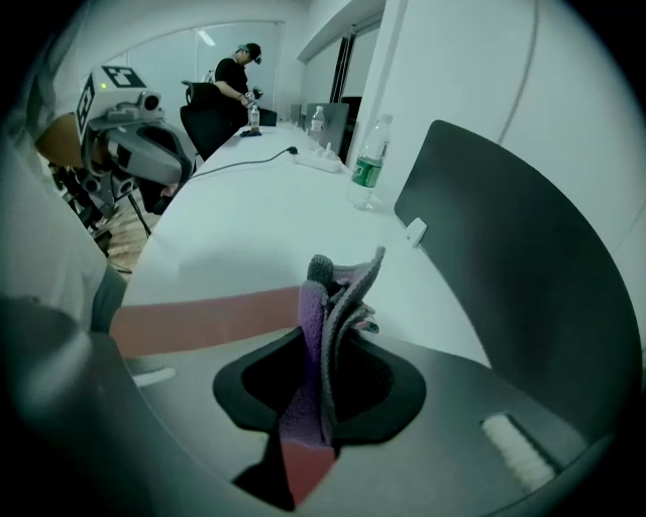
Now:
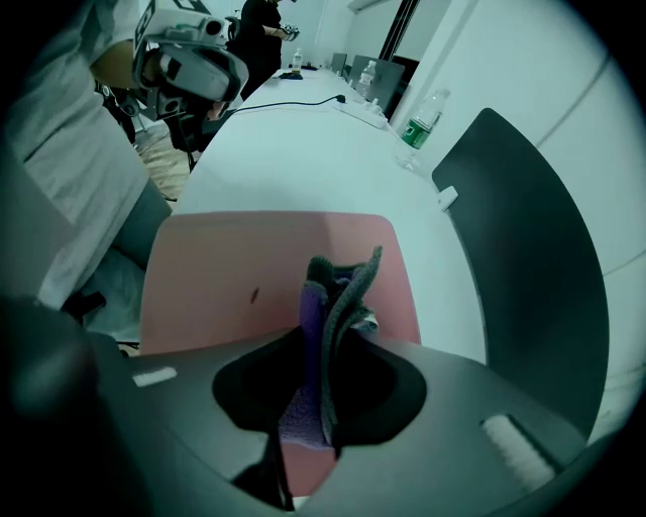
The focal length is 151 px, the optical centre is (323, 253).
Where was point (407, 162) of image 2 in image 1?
[365, 202]
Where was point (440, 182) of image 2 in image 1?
[405, 215]
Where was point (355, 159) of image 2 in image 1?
[309, 213]
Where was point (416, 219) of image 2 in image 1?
[384, 268]
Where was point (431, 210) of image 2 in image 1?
[401, 249]
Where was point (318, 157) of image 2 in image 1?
[267, 220]
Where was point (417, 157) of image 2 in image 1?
[375, 193]
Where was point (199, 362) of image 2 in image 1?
on the gripper
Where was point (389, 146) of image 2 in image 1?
[343, 191]
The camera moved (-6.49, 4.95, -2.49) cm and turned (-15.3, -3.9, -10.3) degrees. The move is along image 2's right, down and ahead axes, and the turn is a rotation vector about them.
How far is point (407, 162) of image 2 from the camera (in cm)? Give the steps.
Same point in image 1: (365, 202)
Lens distortion: too large to triangulate
Depth ≈ 35.0 cm
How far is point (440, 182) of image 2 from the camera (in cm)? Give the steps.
Same point in image 1: (405, 215)
Lens distortion: too large to triangulate
Depth ≈ 32.3 cm
